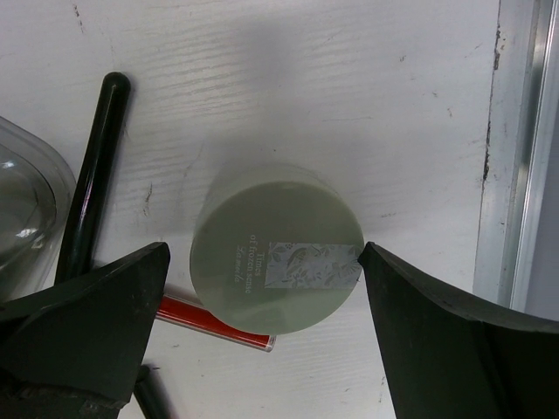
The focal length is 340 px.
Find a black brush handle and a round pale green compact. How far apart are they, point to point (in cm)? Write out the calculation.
Black brush handle: pixel (92, 183), depth ≈ 15.1 cm
Round pale green compact: pixel (277, 263), depth ≈ 14.8 cm
Offset across the image ≈ 9.0 cm
Depth offset = 15.1 - 14.8 = 0.3 cm
Straight-line distance = sqrt(offset across the image^2 + depth offset^2) = sqrt(9.0^2 + 0.3^2) = 9.0 cm
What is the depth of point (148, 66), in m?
0.143
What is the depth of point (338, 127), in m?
0.156
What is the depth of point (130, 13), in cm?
13.5
